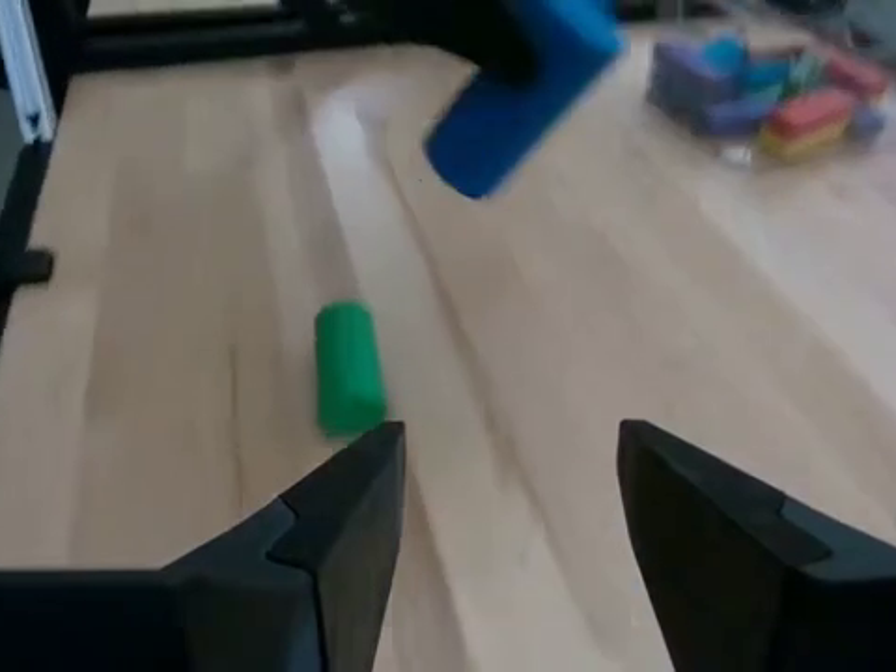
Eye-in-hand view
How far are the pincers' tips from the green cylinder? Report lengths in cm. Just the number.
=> 16.6
